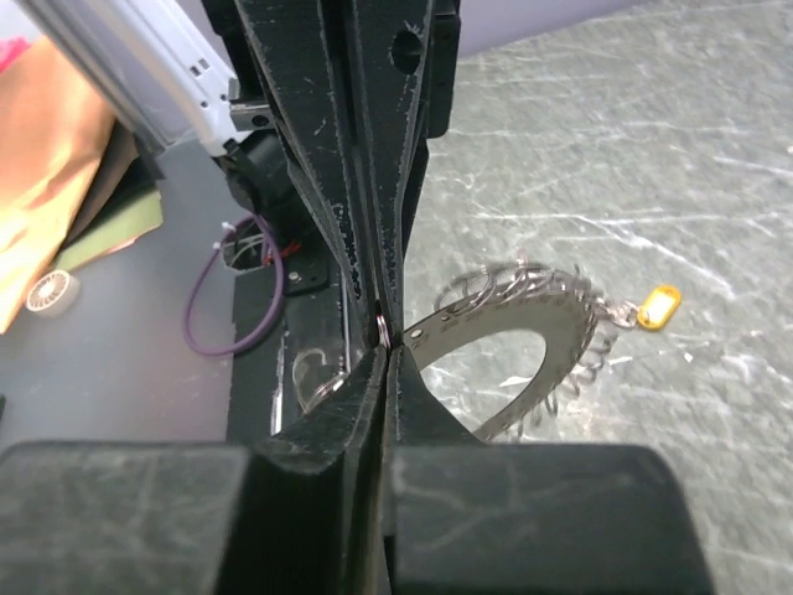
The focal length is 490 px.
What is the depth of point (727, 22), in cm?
59.7
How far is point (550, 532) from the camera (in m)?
0.030
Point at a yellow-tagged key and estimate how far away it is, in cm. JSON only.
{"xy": [662, 303], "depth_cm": 41.7}
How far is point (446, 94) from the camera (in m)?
0.165
